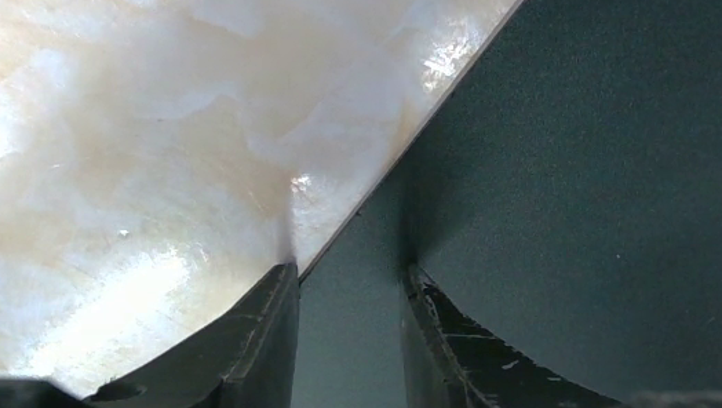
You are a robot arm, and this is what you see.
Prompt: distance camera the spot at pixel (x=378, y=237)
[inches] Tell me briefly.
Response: Estimated at 5.7 in.

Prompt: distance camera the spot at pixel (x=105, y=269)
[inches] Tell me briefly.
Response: Estimated at 5.7 in.

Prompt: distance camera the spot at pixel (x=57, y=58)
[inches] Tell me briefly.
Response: Estimated at 4.4 in.

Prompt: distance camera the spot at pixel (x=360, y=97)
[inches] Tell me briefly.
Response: Estimated at 4.8 in.

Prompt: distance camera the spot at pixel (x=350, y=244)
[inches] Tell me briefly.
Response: Estimated at 5.7 in.

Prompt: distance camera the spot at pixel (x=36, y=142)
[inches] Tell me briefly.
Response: Estimated at 4.8 in.

